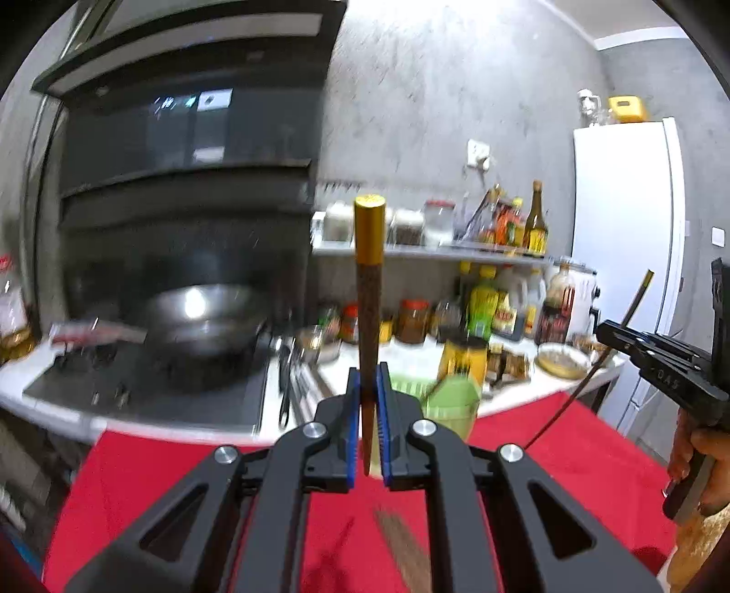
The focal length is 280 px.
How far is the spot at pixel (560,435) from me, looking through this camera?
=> Close to 40.7 centimeters.
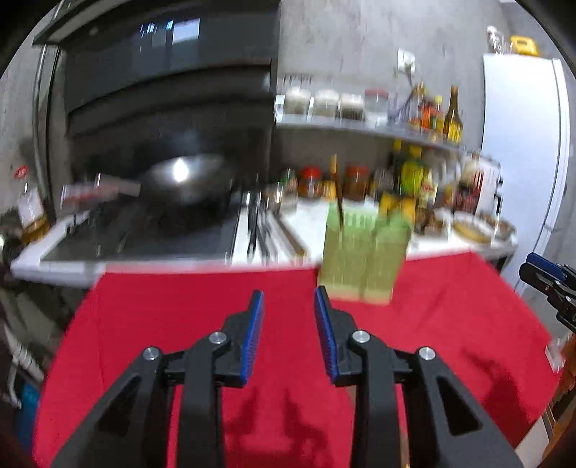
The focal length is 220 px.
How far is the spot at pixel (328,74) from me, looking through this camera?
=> Close to 60.8 centimeters.
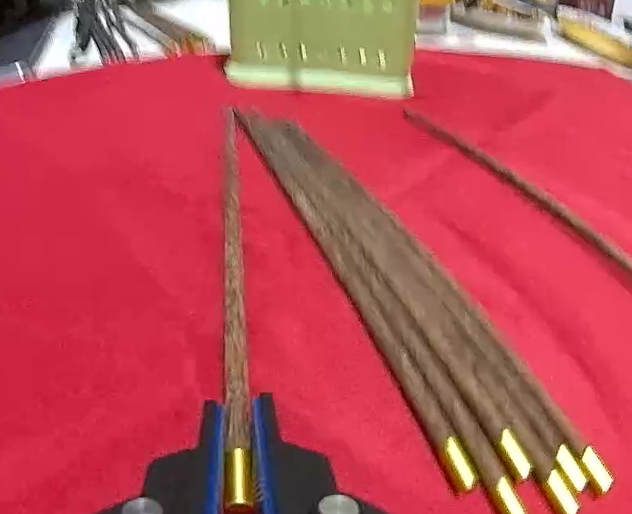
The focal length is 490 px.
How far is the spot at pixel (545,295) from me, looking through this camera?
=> Close to 20.0 centimeters.
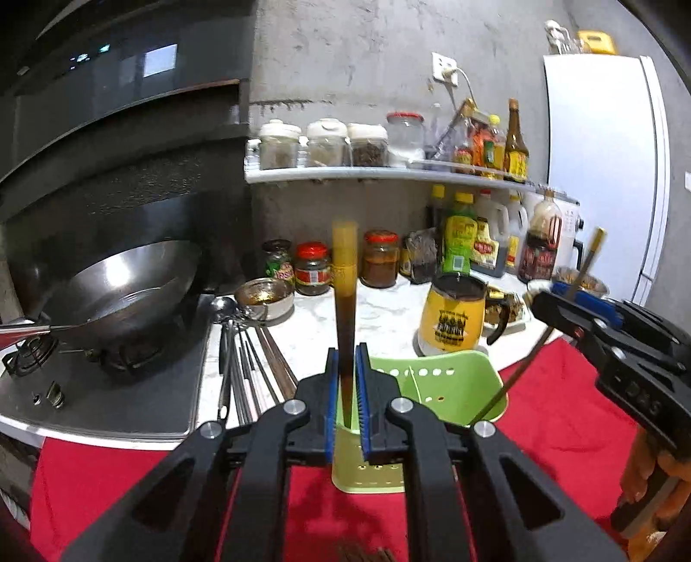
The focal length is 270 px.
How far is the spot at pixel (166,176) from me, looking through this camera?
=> Close to 45.3 centimeters.
